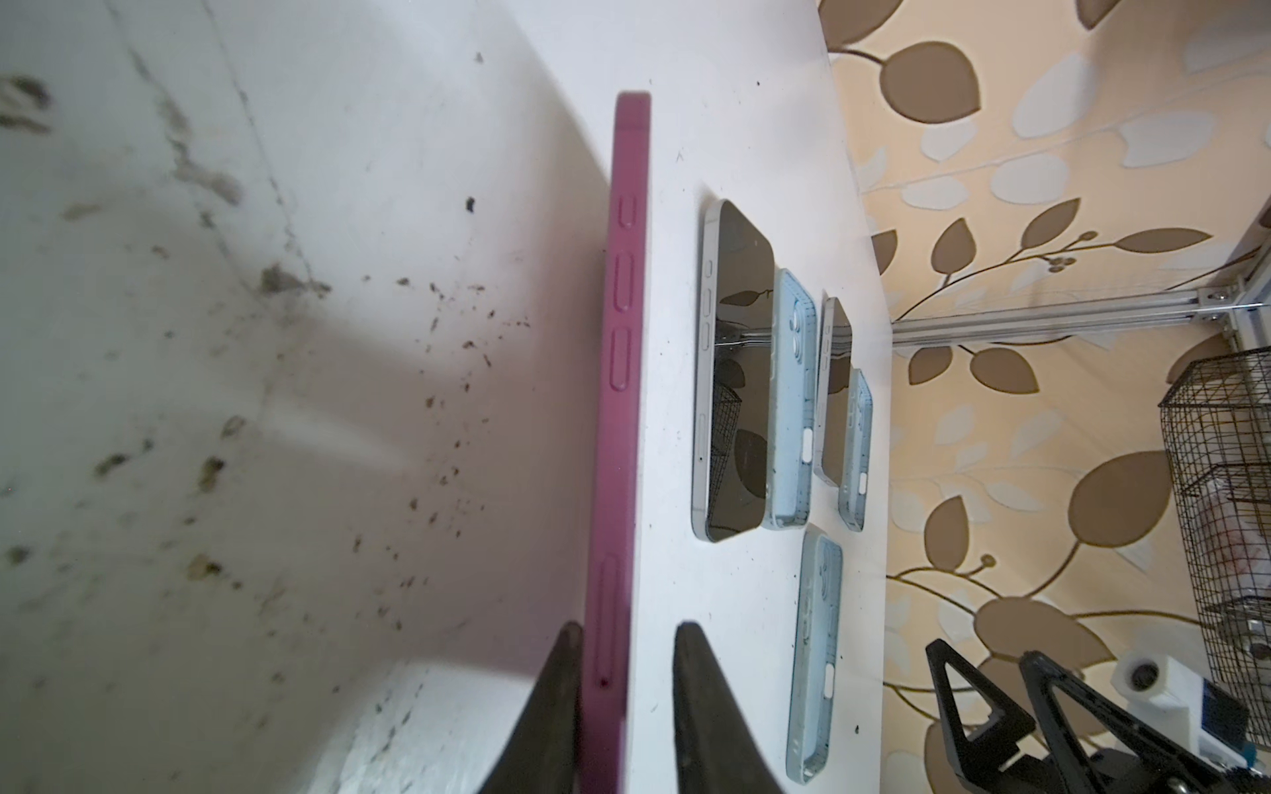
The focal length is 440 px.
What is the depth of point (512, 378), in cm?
11.6
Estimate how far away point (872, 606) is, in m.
0.553
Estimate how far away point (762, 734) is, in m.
0.253
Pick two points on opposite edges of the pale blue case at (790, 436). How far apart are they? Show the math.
Physical span ≈ 15.5 cm
Edges: (786, 528), (798, 283)
Apparent span = √((798 - 786)² + (528 - 283)²) = 245 px
